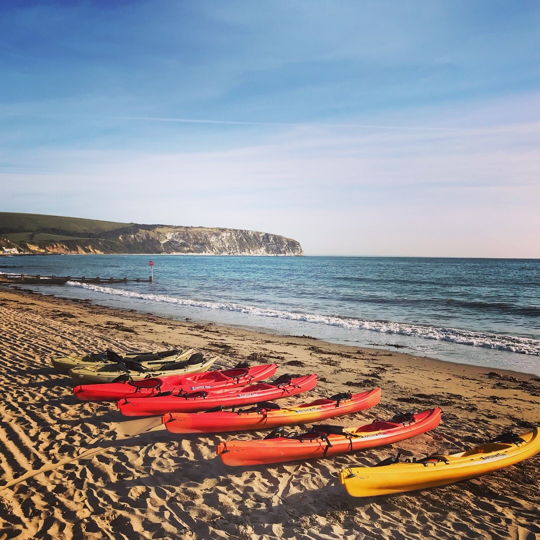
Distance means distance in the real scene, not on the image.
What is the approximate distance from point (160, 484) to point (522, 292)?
30510 millimetres

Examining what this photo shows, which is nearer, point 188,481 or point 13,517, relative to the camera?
point 13,517

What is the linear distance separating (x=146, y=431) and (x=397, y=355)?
7.77 metres

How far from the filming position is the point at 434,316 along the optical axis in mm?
17531

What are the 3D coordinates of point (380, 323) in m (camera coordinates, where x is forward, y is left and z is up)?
(15.60, -4.66, -2.24)

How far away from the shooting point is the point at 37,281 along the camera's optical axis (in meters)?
34.6

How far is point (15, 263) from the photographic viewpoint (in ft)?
220

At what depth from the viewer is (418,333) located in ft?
45.4

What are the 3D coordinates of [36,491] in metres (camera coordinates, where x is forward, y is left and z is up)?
(3.81, 2.40, -2.28)

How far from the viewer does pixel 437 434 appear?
5.63m

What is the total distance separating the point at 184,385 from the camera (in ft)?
21.7

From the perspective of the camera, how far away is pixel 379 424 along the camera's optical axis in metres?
5.32

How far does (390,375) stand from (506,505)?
4755 mm

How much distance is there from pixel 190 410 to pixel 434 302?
1949cm

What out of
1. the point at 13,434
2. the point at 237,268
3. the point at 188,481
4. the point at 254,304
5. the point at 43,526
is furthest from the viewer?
the point at 237,268

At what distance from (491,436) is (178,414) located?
4.70m

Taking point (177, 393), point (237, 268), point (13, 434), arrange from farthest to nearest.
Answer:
point (237, 268)
point (177, 393)
point (13, 434)

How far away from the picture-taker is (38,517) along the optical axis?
344 cm

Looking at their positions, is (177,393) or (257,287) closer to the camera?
(177,393)

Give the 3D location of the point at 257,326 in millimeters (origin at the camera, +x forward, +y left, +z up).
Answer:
(15469, 511, -2348)

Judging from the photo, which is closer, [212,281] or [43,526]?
[43,526]

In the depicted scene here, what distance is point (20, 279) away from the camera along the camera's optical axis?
36.3 meters

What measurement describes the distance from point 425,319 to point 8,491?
641 inches
